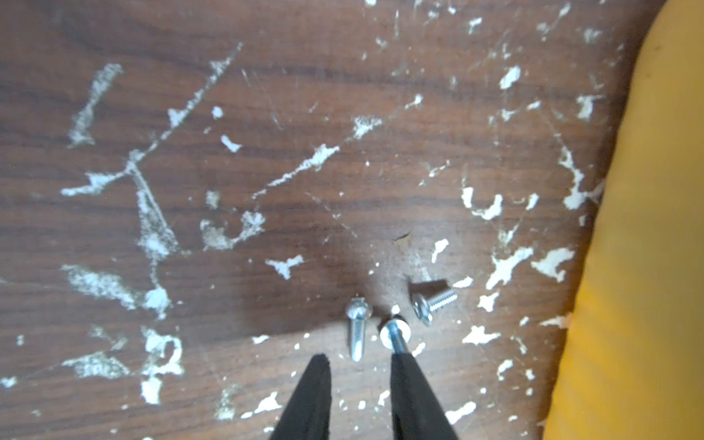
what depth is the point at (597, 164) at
10.6 centimetres

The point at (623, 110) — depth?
10.1 centimetres

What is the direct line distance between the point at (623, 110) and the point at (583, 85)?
2.0 centimetres

